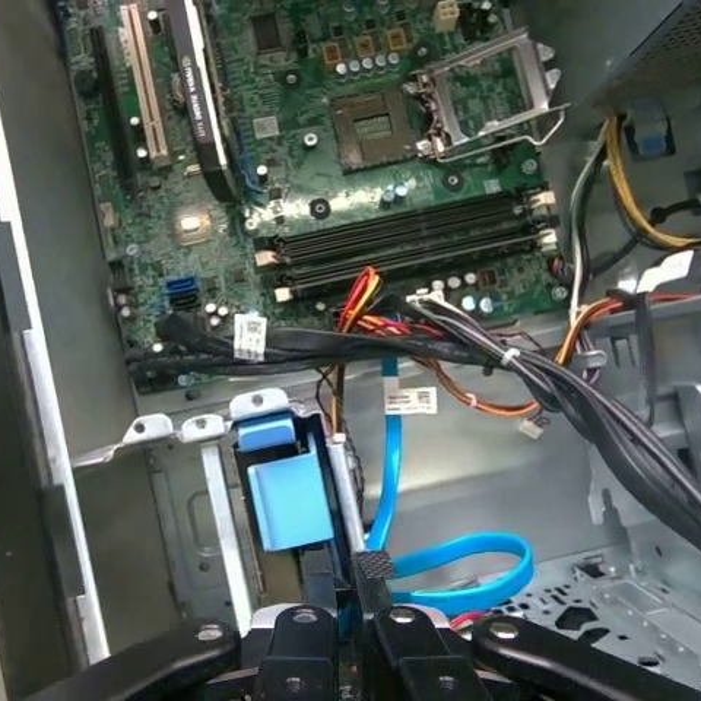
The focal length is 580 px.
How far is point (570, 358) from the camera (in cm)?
29.5
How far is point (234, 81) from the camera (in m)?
0.322
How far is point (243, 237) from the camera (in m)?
0.317
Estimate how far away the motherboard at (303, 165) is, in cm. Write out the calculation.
Actual size ≈ 24.6 cm
Edge pixels: (92, 178), (536, 151)
Size in the image = √((536 − 92)² + (178 − 151)²) = 445 px
Distance from the camera = focal length × actual size ÷ size in the image = 580 × 24.6 ÷ 445 = 32.1 cm
